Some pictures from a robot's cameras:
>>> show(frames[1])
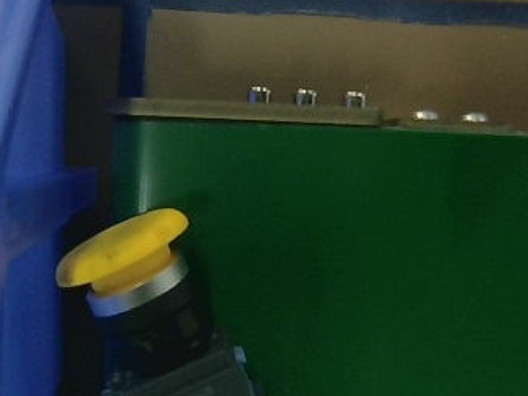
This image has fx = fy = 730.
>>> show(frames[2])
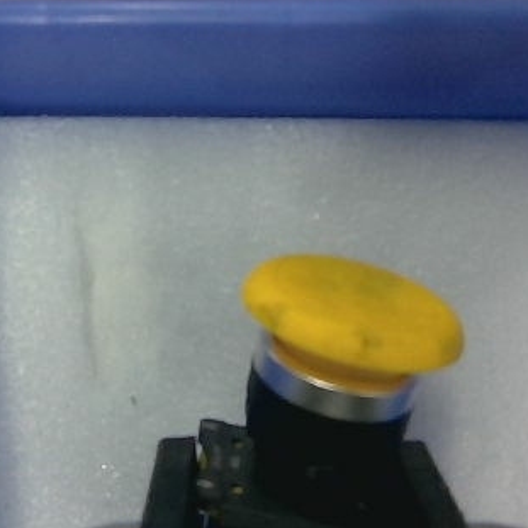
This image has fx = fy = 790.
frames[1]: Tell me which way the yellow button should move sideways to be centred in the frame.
Right
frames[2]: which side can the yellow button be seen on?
Right
